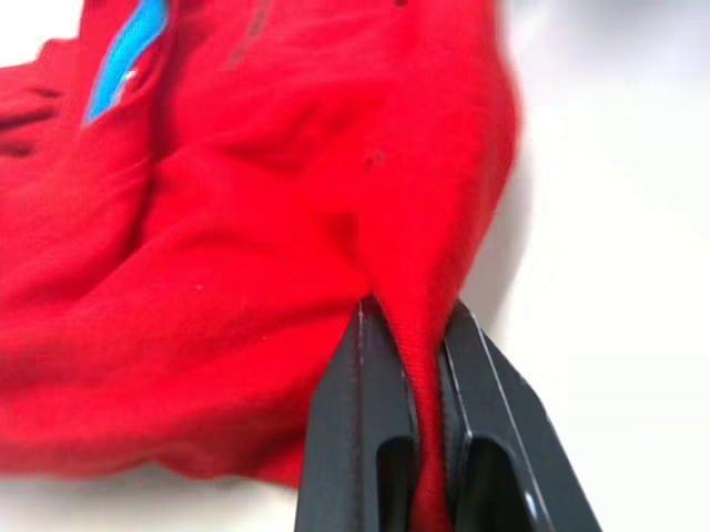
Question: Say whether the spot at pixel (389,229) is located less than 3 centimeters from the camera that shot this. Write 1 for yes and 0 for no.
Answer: 0

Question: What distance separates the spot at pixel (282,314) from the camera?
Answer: 9.6 centimeters

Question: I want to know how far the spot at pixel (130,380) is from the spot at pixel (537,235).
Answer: 10.3 centimeters

